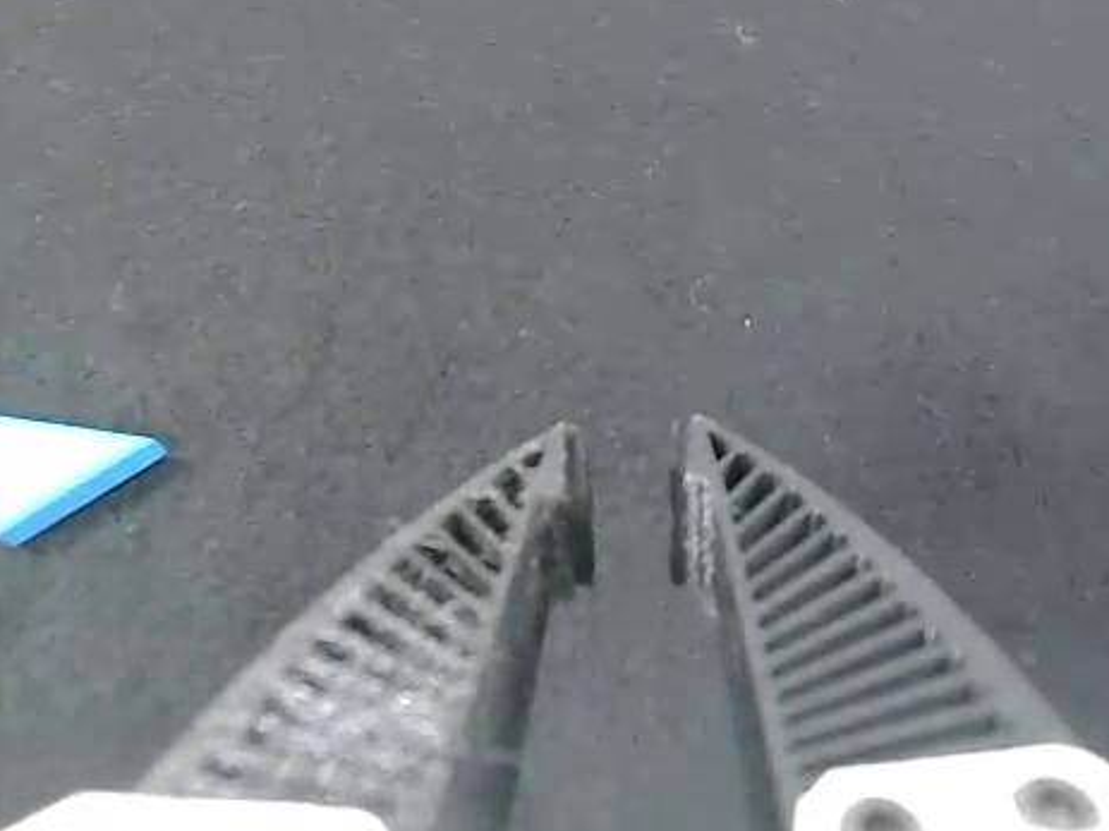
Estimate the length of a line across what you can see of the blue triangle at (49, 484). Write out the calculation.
True span ≈ 2.3 cm
Edges: (43, 533), (59, 421)
Apparent span = sqrt((59 - 43)^2 + (533 - 421)^2) = 113 px
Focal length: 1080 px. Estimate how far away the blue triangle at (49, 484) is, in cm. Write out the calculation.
Depth = focal length * true span / apparent span = 1080 * 2.3 / 113 = 22.0 cm
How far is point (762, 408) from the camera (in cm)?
22.0
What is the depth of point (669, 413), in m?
0.221
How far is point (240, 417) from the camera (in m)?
0.232
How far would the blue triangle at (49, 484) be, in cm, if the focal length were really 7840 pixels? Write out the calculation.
Depth = focal length * true span / apparent span = 7840 * 2.3 / 113 = 159.6 cm
